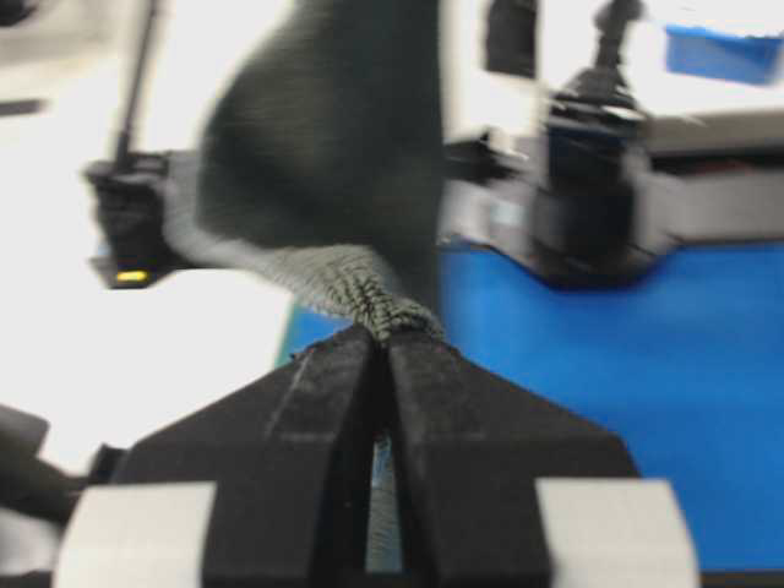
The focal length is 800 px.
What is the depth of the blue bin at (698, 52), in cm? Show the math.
Actual size ≈ 6.1 cm
Opposite edges: (720, 77), (725, 35)
Size in the image = √((725 - 720)² + (77 - 35)²) = 42 px
Distance = focal length × actual size / size in the image = 800 × 6.1 / 42 = 116.2 cm
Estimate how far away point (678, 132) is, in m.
1.00
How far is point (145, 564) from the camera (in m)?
0.08
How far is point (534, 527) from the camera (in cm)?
7.8
